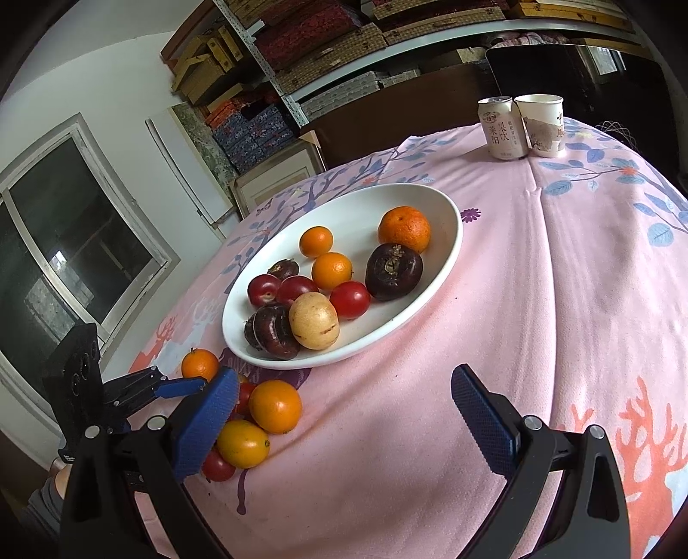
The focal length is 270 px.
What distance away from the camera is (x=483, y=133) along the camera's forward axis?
0.385m

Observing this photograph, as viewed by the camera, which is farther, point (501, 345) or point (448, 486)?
point (501, 345)

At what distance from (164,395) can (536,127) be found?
54.1 cm

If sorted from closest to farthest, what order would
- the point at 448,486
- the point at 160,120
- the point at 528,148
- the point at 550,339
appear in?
the point at 448,486 < the point at 550,339 < the point at 528,148 < the point at 160,120

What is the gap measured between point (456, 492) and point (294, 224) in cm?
34.4

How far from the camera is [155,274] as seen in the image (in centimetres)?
117.8

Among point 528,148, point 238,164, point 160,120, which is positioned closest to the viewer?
point 528,148

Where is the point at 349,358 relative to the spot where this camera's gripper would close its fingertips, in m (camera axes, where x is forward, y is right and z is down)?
(0.065, 0.002, 0.013)

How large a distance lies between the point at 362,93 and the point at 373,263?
1155 mm

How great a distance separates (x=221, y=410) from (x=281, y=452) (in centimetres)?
9.6

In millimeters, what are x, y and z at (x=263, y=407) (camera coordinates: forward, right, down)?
(158, -55, 76)

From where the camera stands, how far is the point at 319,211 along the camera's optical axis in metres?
0.349

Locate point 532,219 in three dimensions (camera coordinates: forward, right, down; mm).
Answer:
(195, 174, -69)

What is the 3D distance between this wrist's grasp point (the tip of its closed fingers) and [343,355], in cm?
2.6

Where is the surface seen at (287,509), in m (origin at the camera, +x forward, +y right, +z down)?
(0.123, -0.037, 0.137)

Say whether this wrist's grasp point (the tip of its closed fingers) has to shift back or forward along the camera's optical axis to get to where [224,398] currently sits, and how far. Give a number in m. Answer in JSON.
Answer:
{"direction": "back", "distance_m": 0.036}

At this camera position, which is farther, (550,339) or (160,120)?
(160,120)

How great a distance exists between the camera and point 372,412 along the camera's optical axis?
0.505 feet

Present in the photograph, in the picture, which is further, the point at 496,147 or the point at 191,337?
the point at 191,337

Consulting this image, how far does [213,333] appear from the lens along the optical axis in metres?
0.327

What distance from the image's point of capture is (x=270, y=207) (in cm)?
65.0

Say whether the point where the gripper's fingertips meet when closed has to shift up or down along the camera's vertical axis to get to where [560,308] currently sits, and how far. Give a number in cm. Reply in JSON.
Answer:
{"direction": "up", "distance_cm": 2.7}

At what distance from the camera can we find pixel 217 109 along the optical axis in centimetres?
119.4

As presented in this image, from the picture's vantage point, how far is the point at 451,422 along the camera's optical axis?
125 millimetres

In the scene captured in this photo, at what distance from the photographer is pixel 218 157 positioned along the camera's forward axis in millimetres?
1383

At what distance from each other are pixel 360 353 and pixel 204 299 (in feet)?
1.144

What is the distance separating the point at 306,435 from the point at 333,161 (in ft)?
4.128
